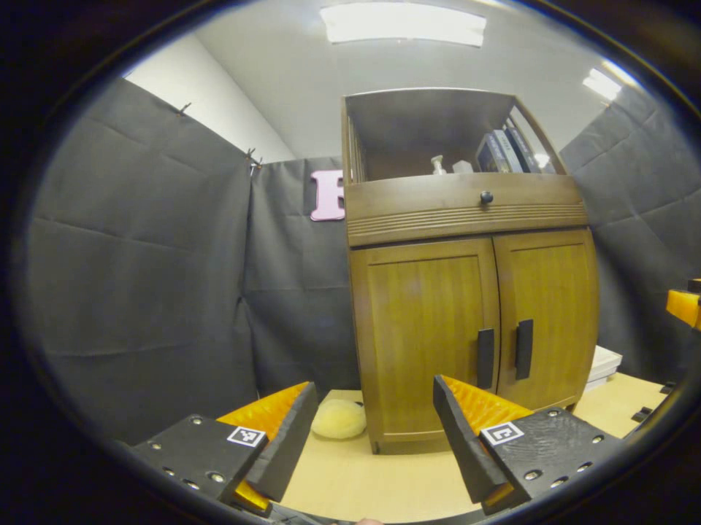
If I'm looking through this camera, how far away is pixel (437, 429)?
320 mm
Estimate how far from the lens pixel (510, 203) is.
344 mm
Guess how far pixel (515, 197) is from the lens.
340 mm
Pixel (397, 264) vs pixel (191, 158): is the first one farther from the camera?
no
